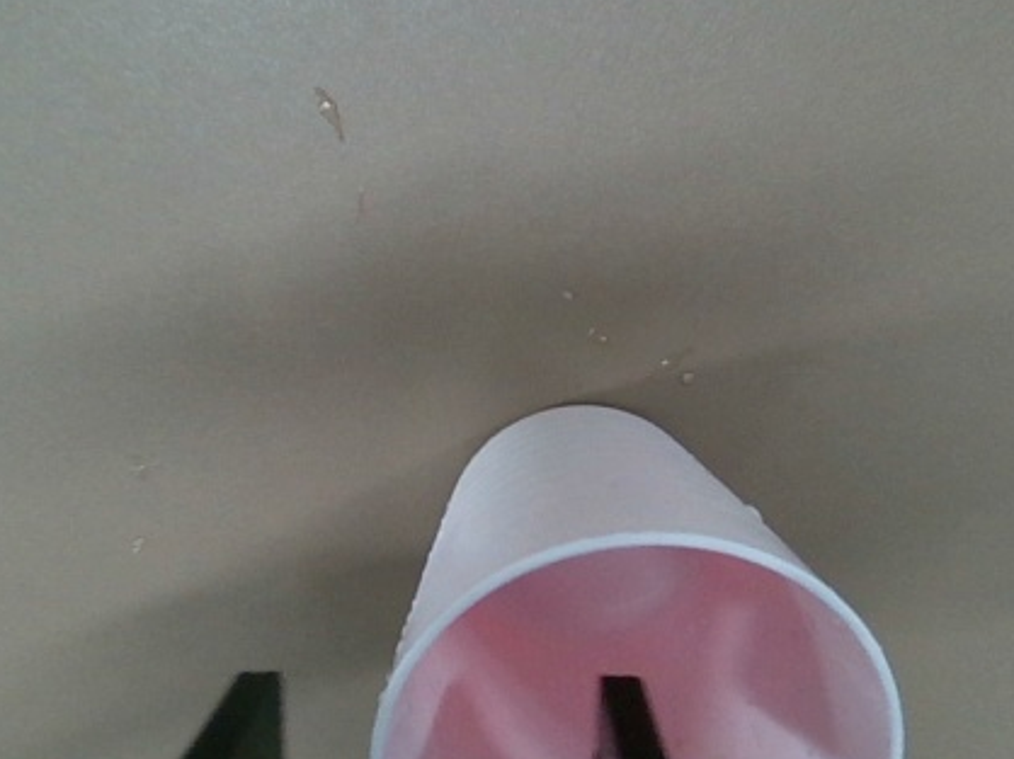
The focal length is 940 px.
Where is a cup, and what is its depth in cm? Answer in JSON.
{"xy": [736, 668], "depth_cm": 17.7}
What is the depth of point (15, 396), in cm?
19.3
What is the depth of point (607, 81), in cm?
17.9
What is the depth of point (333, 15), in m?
0.174
